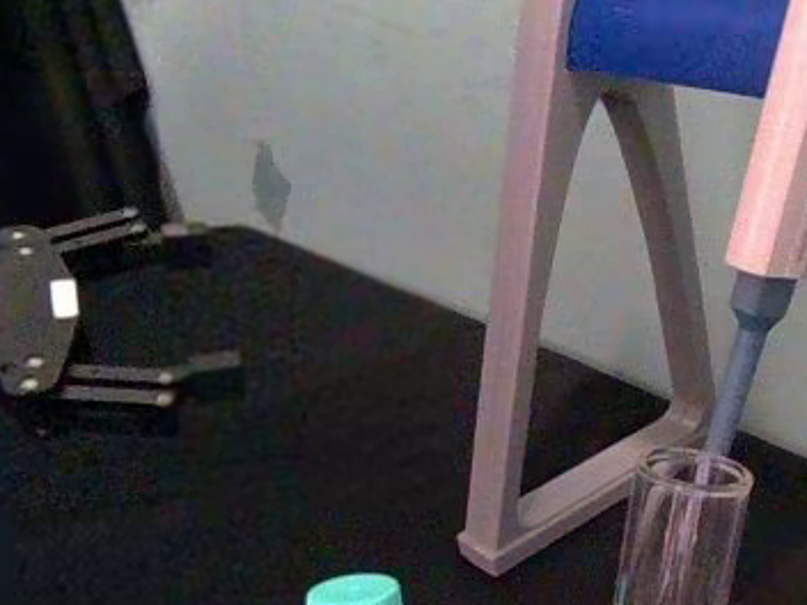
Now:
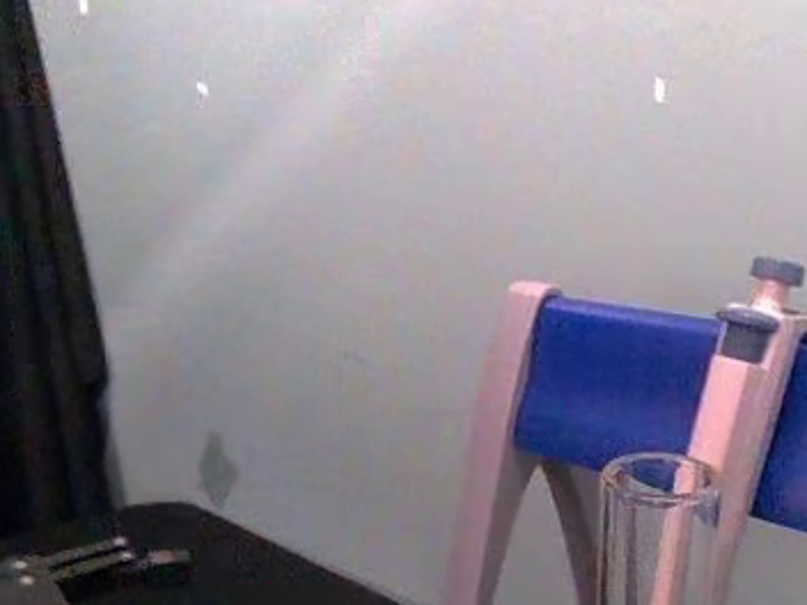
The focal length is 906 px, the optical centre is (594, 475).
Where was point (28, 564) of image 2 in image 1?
[27, 235]
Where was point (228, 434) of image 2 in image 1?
[275, 141]
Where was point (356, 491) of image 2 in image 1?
[411, 192]
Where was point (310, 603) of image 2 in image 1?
[370, 317]
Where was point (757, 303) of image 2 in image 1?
out of view
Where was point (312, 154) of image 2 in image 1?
out of view
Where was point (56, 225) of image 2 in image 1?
out of view
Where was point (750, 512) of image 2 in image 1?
out of view
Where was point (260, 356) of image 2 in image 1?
[295, 41]
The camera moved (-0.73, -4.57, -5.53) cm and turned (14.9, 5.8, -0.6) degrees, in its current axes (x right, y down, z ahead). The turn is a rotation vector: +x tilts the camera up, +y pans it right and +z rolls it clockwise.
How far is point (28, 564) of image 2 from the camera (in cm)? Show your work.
Same point in image 1: (27, 235)
Lens distortion: small
With the camera's turn undone = (27, 235) rotated by (-14.9, -5.8, 0.6) degrees = (-84, 461)
Disparity in x = -84 - 28 = -112 px
Pixels from centre = -84 - 594 = -678 px
Depth = (focal length × move right - pixels from centre × move ahead) / disparity = (906 × (-0.73) - (-678) × (-5.53)) / (-112) = (-661.38 - 3749.34) / (-112) = -4410.72 / (-112) = 39.4 cm
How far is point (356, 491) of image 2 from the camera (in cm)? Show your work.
Same point in image 1: (411, 192)
Lens distortion: small
With the camera's turn undone = (411, 192) rotated by (-14.9, -5.8, 0.6) degrees = (325, 430)
Disparity in y = 430 - 491 = -61 px
Pixels from centre = 430 - 475 = -45 px
Depth = (focal length × move down - pixels from centre × move ahead) / disparity = (906 × (-4.57) - (-45) × (-5.53)) / (-61) = (-4140.42 - 248.85) / (-61) = -4389.27 / (-61) = 72.0 cm
